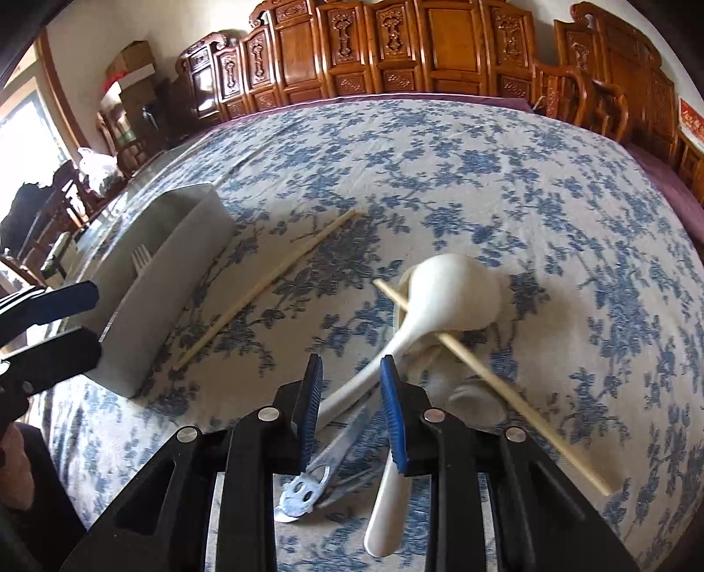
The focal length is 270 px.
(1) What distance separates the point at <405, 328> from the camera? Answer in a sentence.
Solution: That's 5.2 inches.
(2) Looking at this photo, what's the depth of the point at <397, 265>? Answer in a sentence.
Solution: I'd estimate 7.2 inches.
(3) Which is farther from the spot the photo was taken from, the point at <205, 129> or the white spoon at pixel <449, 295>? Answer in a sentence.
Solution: I'd go with the point at <205, 129>.
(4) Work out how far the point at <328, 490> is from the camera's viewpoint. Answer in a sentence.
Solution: The point at <328, 490> sits about 4.2 inches away.
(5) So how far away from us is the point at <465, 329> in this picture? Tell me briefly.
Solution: Depth: 5.2 inches.
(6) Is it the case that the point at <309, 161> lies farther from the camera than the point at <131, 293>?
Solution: yes
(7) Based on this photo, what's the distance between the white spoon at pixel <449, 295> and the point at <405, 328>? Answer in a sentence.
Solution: It's about 1.1 inches.
